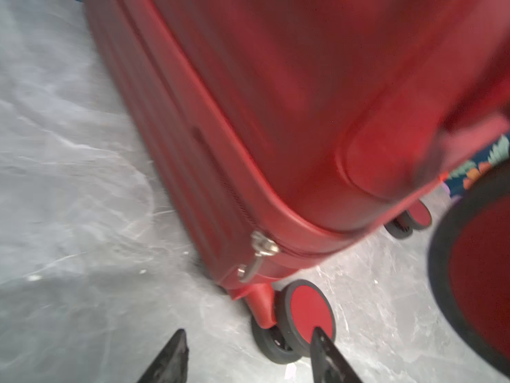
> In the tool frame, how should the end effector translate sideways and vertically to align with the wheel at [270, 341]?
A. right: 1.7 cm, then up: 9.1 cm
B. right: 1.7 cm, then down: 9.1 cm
B
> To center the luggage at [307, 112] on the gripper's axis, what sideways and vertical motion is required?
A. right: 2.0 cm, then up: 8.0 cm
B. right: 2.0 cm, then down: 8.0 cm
A
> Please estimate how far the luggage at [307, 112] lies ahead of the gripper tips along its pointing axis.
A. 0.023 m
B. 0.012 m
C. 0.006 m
A
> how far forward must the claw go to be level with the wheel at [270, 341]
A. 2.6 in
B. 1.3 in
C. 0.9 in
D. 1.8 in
A
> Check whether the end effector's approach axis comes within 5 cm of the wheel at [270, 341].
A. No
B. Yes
A
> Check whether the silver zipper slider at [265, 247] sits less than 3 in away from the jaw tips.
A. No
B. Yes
B
